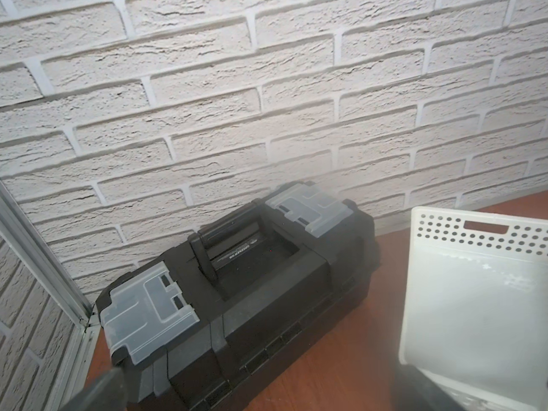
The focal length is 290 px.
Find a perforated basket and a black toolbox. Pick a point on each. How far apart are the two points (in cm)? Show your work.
Perforated basket: at (513, 299), depth ≈ 48.3 cm
Black toolbox: at (211, 317), depth ≈ 35.8 cm
Offset in the image plane ≈ 49.1 cm
Depth offset = 48.3 - 35.8 = 12.5 cm
Total distance = sqrt(offset in the image plane^2 + depth offset^2) = sqrt(49.1^2 + 12.5^2) = 50.7 cm
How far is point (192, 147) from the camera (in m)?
0.518
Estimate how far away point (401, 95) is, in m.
0.543
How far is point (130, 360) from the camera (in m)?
0.323
